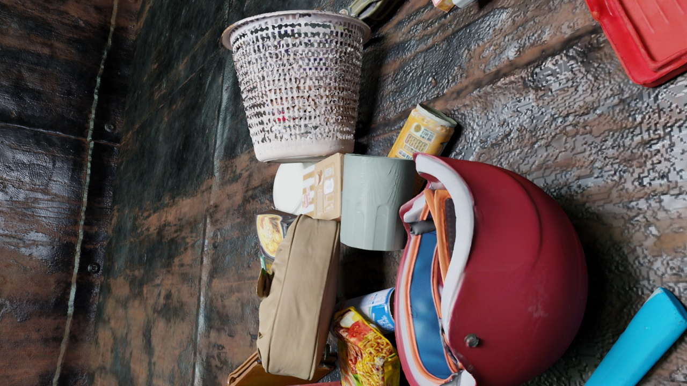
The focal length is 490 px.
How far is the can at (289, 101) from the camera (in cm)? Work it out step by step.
Edge pixels: (266, 103), (314, 103)
Real span ≈ 8.8 cm
Span in pixels = 314 − 266 = 48 px
Depth = focal length × real span ÷ span in pixels = 490 × 8.8 ÷ 48 = 89.8 cm
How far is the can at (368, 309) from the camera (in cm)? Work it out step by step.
Edge pixels: (340, 309), (393, 309)
Real span ≈ 6.9 cm
Span in pixels = 393 − 340 = 53 px
Depth = focal length × real span ÷ span in pixels = 490 × 6.9 ÷ 53 = 63.8 cm
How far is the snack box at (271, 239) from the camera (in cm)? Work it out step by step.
Edge pixels: (289, 213), (262, 268)
Real span ≈ 10.5 cm
Span in pixels = √((289 − 262)² + (268 − 213)²) = 61 px
Depth = focal length × real span ÷ span in pixels = 490 × 10.5 ÷ 61 = 84.3 cm
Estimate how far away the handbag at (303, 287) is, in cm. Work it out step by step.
Edge pixels: (310, 217), (282, 375)
Real span ≈ 20.9 cm
Span in pixels = √((310 − 282)² + (375 − 217)²) = 160 px
Depth = focal length × real span ÷ span in pixels = 490 × 20.9 ÷ 160 = 64.0 cm
